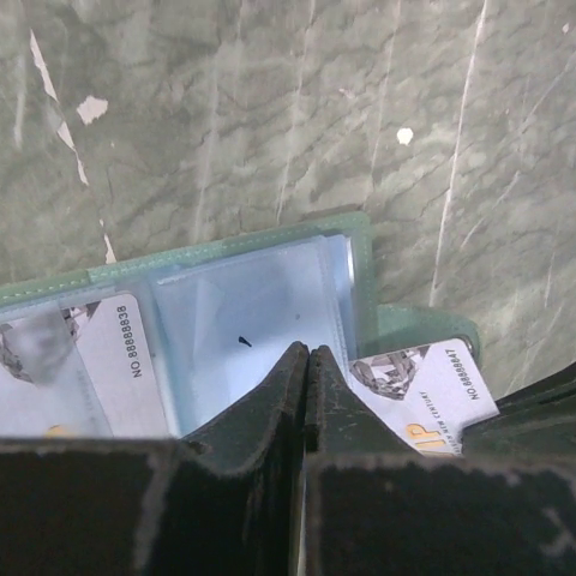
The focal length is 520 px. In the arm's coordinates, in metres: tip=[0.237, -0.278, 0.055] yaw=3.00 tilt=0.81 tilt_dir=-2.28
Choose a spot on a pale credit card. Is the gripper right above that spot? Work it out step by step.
Pale credit card: at (48, 375)
Spot straight below the gripper: (256, 314)
Gap right in the picture ≈ -0.067 m
Gap up in the picture ≈ -0.013 m
Picture right, in the arm's axes = (cos(yaw), sin(yaw)) = (cos(3.00), sin(3.00)) = (-0.990, 0.141)
Picture up, in the arm's axes = (-sin(yaw), cos(yaw)) = (-0.141, -0.990)
Move = gap right * picture right + gap up * picture up = -0.067 * (-0.990, 0.141) + (-0.013) * (-0.141, -0.990) = (0.068, 0.003) m
New position = tip + move = (0.237, -0.278) + (0.068, 0.003) = (0.305, -0.275) m
Distance to move = sqrt(0.068^2 + 0.003^2) = 0.068 m
Lined up (within 0.02 m)? 0.068 >= 0.02, so no
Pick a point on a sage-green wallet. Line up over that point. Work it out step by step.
Sage-green wallet: at (388, 327)
Spot straight below the gripper: (256, 314)
Gap right in the picture ≈ 0.060 m
Gap up in the picture ≈ -0.014 m
Picture right, in the arm's axes = (cos(yaw), sin(yaw)) = (cos(3.00), sin(3.00)) = (-0.990, 0.141)
Picture up, in the arm's axes = (-sin(yaw), cos(yaw)) = (-0.141, -0.990)
Move = gap right * picture right + gap up * picture up = 0.060 * (-0.990, 0.141) + (-0.014) * (-0.141, -0.990) = (-0.057, 0.022) m
New position = tip + move = (0.237, -0.278) + (-0.057, 0.022) = (0.180, -0.256) m
Distance to move = sqrt((-0.057)^2 + 0.022^2) = 0.061 m
Lined up before moving (within 0.02 m)? 0.061 >= 0.02, so no
